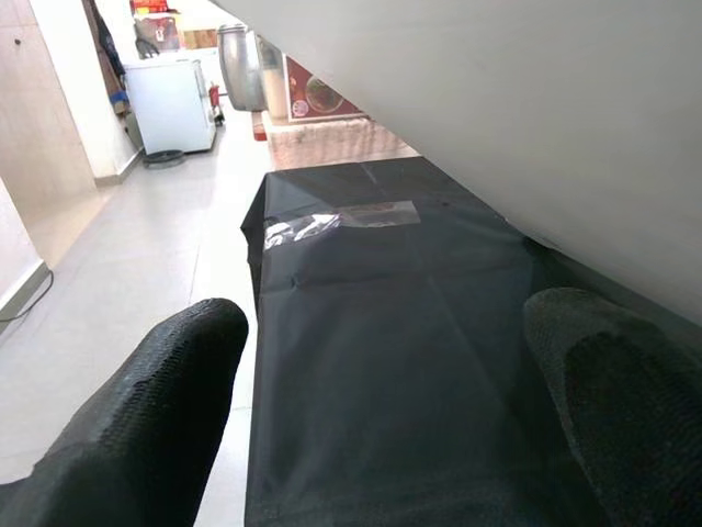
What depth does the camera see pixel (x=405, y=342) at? ~331 mm
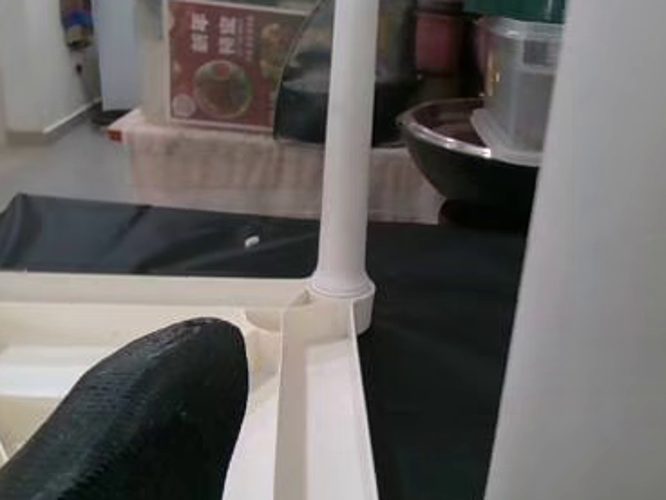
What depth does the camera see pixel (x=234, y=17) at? ~1089 mm
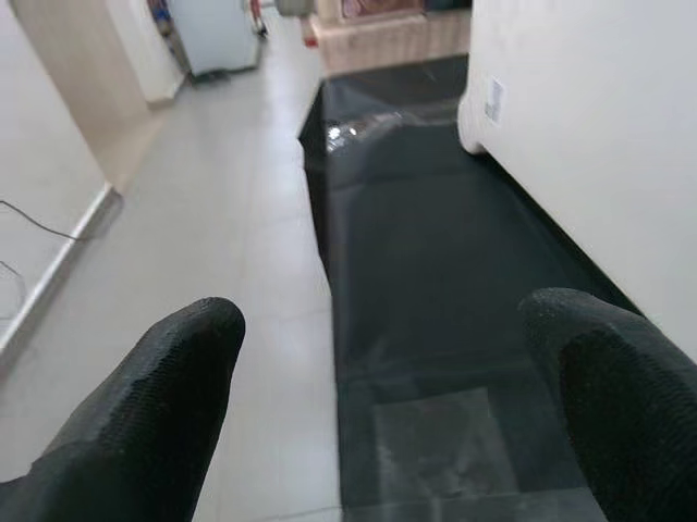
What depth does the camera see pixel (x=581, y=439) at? ~79 mm
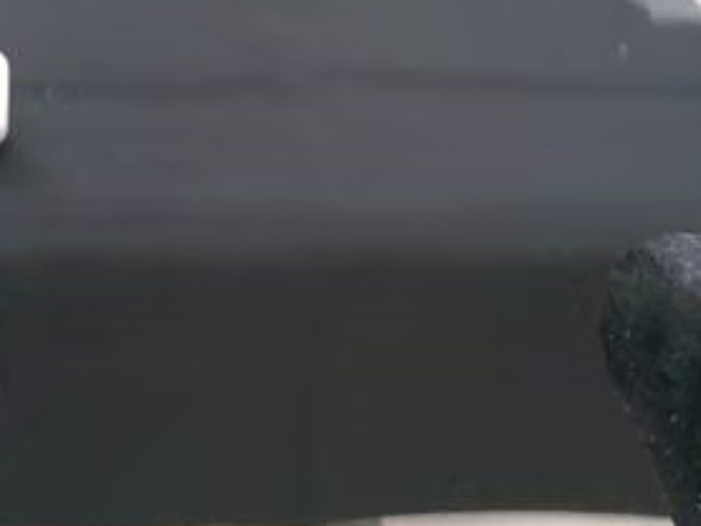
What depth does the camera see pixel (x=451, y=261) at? ~312 mm
